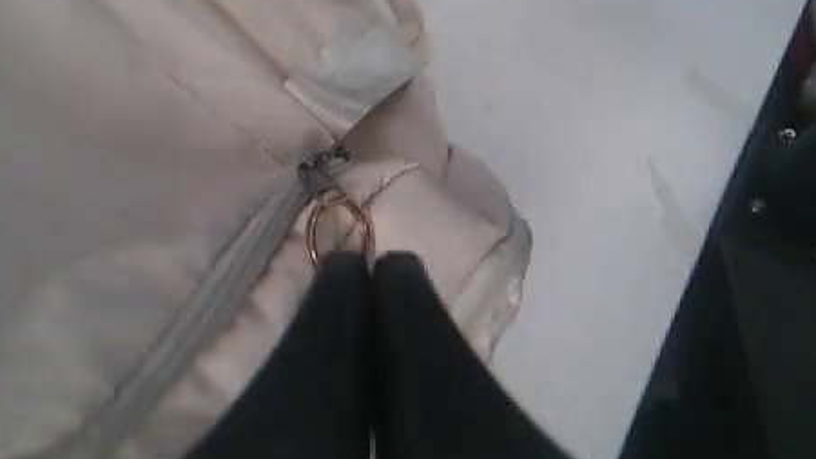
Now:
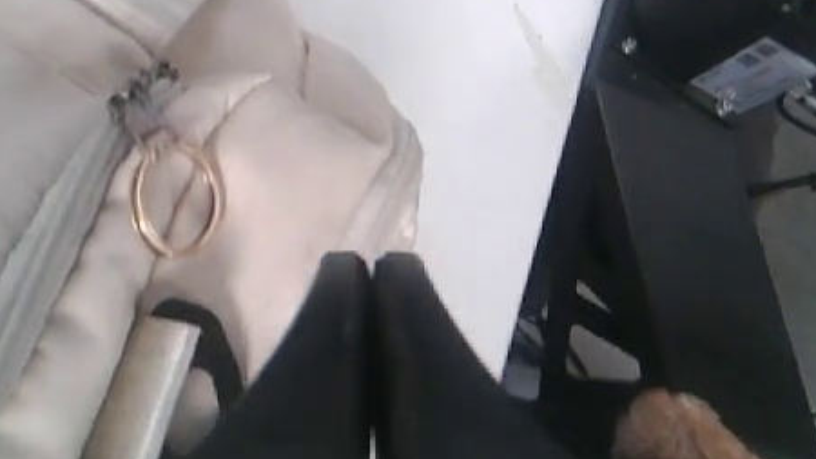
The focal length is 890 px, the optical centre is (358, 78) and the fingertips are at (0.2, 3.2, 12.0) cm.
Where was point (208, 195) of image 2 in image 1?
[362, 242]
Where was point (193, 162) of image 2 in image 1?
[353, 216]
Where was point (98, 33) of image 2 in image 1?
[298, 121]
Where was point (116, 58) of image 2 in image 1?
[308, 140]
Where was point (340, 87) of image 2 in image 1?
[473, 185]
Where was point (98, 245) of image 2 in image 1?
[281, 261]
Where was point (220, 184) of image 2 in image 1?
[372, 235]
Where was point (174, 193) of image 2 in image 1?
[338, 236]
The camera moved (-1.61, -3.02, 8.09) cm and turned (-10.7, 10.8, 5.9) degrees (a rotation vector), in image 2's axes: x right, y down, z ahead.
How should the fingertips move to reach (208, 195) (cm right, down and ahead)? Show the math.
Same point in image 1: (362, 242)
Lens distortion: small
With the camera's turn undone = (362, 242) rotated by (10.7, -10.8, -5.9) degrees = (202, 82)
Disparity in y = 82 - 195 = -113 px
Pixels from centre = 82 - 78 = 4 px
Depth = (focal length * move down - pixels from centre * move ahead) / disparity = (890 * (-3.02) - 4 * 8.09) / (-113) = (-2687.8 - 32.36) / (-113) = -2720.16 / (-113) = 24.1 cm
Right of the camera = (x - centre x) * depth / focal length = (208 - 358) * 24.1 / 890 = -4.1 cm
Down from the camera = (y - centre y) * depth / focal length = (195 - 78) * 24.1 / 890 = 3.2 cm
Offset = (right, down, depth) - fingertips = (-4.1, 3.2, 24.1) - (0.2, 3.2, 12.0) = (-4.3, 0.0, 12.1) cm
Between the fingers? no
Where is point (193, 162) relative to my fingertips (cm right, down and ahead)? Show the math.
Same point in image 1: (353, 216)
Lens distortion: small
With the camera's turn undone = (353, 216) rotated by (10.7, -10.8, -5.9) degrees = (190, 58)
Disparity in y = 58 - 162 = -104 px
Pixels from centre = 58 - 78 = -20 px
Depth = (focal length * move down - pixels from centre * move ahead) / disparity = (890 * (-3.02) - (-20) * 8.09) / (-104) = (-2687.8 - (-161.8)) / (-104) = -2526 / (-104) = 24.3 cm
Right of the camera = (x - centre x) * depth / focal length = (193 - 358) * 24.3 / 890 = -4.5 cm
Down from the camera = (y - centre y) * depth / focal length = (162 - 78) * 24.3 / 890 = 2.3 cm
Offset = (right, down, depth) - fingertips = (-4.5, 2.3, 24.3) - (0.2, 3.2, 12.0) = (-4.7, -0.9, 12.3) cm
Between the fingers? no
